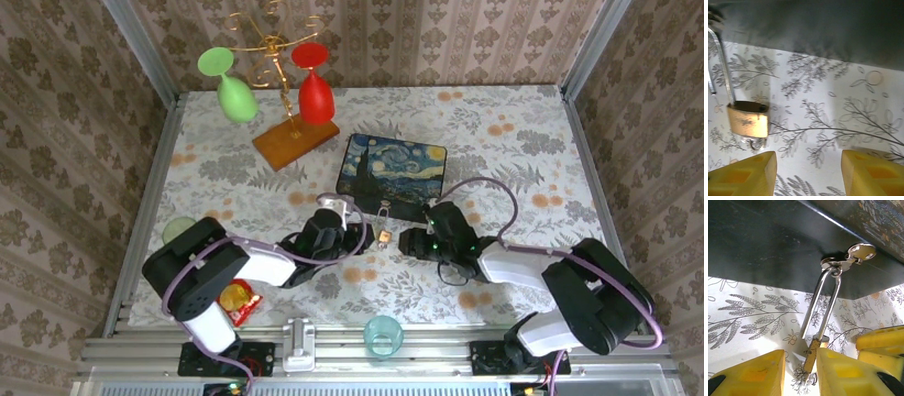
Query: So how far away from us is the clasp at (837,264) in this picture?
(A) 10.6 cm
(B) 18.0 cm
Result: (A) 10.6 cm
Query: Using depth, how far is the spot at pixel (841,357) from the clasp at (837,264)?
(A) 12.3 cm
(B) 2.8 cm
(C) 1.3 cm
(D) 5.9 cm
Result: (D) 5.9 cm
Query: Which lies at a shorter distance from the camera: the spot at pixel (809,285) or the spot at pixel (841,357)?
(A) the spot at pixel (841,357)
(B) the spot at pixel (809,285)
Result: (A) the spot at pixel (841,357)
